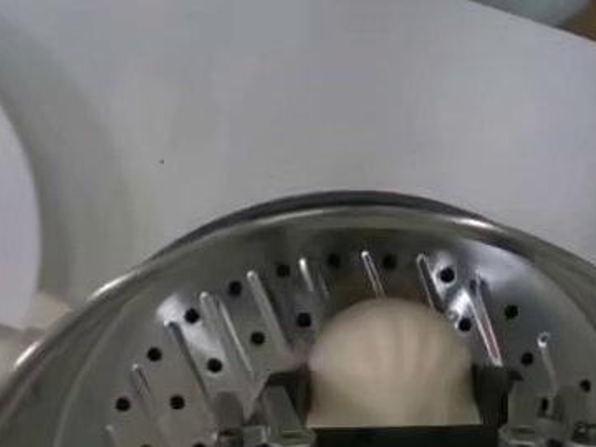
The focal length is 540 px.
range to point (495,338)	10.0in.
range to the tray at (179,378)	9.9in.
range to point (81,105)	15.4in.
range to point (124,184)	15.5in.
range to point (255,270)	9.6in.
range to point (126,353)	9.8in.
